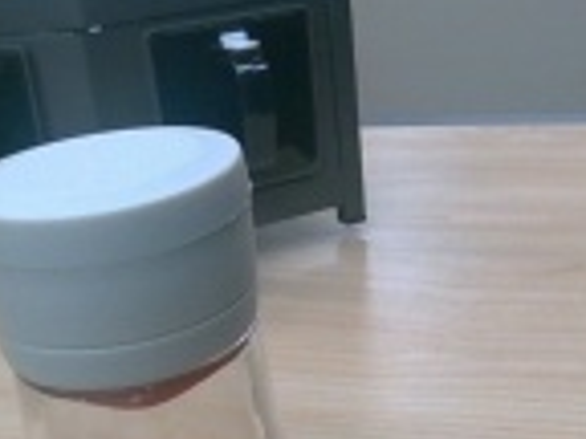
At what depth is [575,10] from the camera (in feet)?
5.806

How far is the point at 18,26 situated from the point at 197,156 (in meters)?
0.299

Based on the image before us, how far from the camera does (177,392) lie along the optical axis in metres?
0.172

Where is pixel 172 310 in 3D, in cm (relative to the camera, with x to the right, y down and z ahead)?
(-2.2, 1.7, 16.4)

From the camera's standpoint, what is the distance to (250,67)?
44.3cm

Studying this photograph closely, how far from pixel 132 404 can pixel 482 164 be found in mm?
485

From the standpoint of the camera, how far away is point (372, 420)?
13.18 inches

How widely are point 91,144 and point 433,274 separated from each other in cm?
28.9

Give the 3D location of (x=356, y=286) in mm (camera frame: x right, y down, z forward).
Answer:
(32, 35, 450)

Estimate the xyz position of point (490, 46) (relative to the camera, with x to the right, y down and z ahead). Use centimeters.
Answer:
(39.3, -34.0, 183.5)

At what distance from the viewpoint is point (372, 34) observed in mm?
1875

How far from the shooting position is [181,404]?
0.173m

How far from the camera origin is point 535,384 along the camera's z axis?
34.9cm

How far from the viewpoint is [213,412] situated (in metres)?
0.177

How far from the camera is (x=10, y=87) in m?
0.452

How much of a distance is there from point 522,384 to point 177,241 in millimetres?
229

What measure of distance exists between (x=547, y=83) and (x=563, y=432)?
5.300 ft
